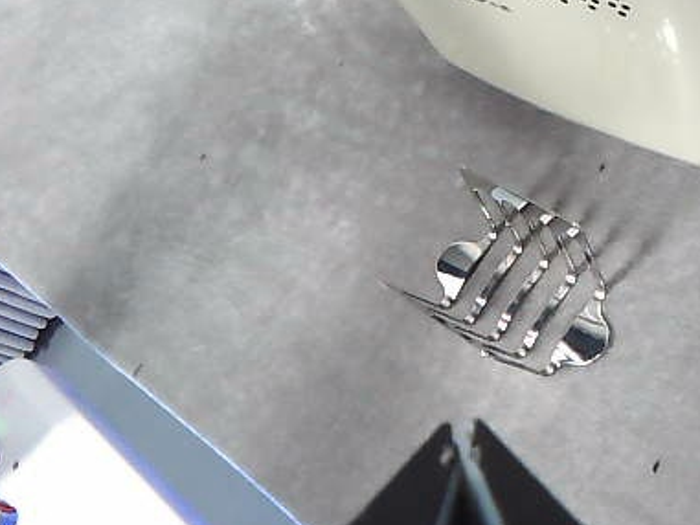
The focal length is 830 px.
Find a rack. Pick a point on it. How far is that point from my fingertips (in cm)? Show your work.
Where the fingertips would meet: at (469, 482), depth ~ 12.3 cm
Rack: at (517, 294), depth ~ 44.8 cm
Forward = object depth - fingertip depth = 44.8 - 12.3 = 32.5 cm
Right of the fingertips ~ 2.8 cm
Down from the fingertips ~ -2.4 cm
Straight-line distance = sqrt(forward**2 + right**2 + down**2) = sqrt(32.5**2 + 2.8**2 + (-2.4)**2) = 32.7 cm
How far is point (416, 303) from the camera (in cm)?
47.4
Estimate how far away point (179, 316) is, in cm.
54.8
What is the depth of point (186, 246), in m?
0.57
